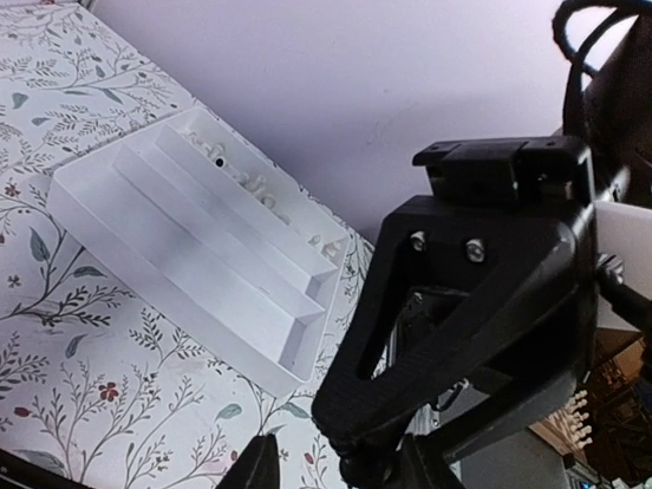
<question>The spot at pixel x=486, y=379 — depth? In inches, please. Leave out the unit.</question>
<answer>5.1</answer>
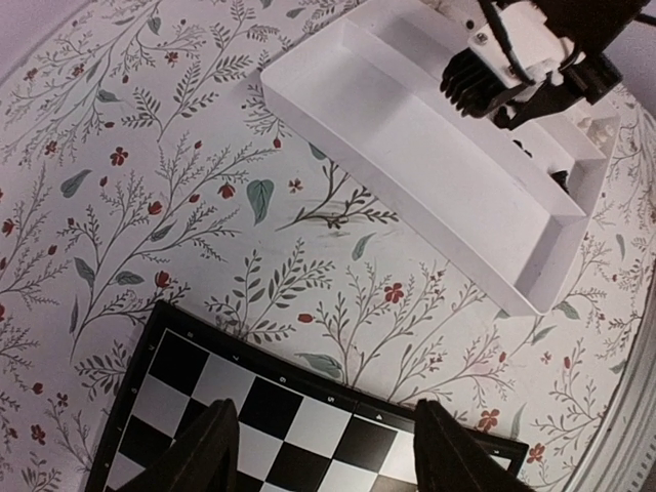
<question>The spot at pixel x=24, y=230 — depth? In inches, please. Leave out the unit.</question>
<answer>8.6</answer>
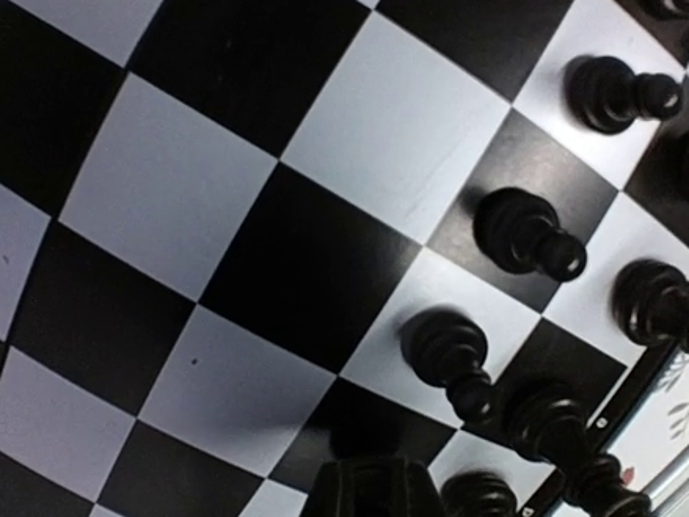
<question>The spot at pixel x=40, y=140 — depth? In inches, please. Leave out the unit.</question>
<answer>3.4</answer>
